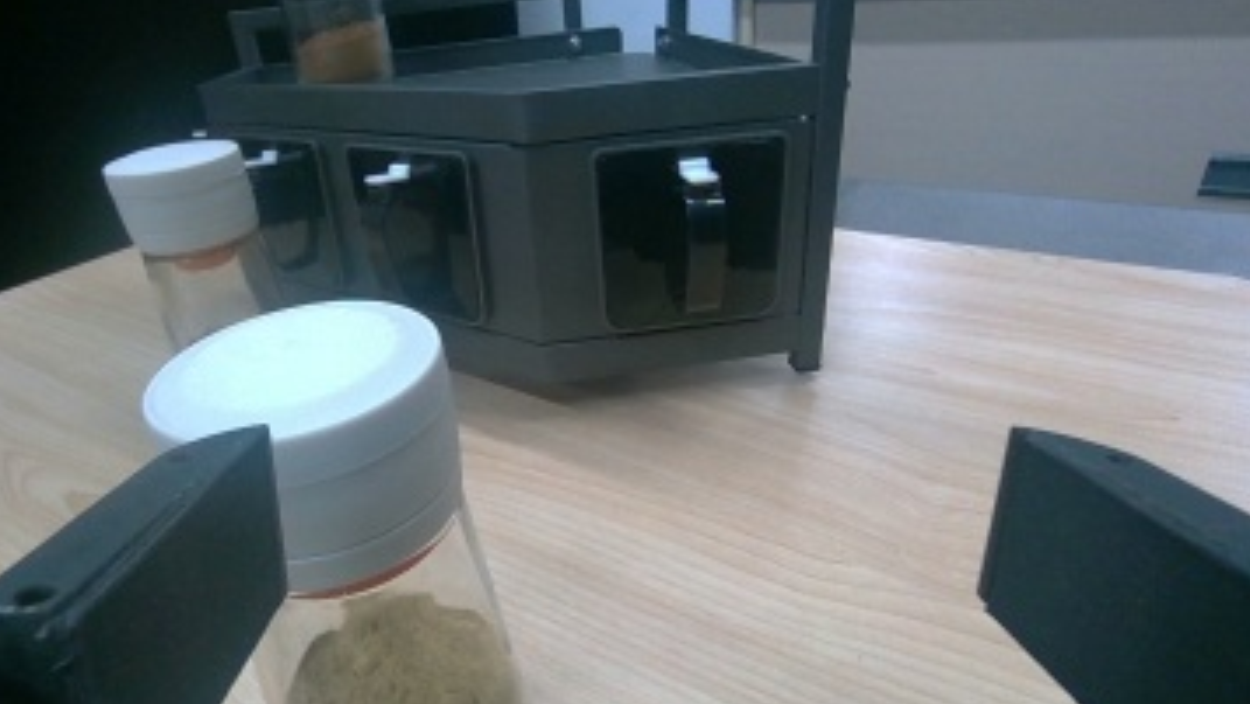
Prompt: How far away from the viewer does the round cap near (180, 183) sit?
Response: Roughly 32.5 cm from the viewpoint.

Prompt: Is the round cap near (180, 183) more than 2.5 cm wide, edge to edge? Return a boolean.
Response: True

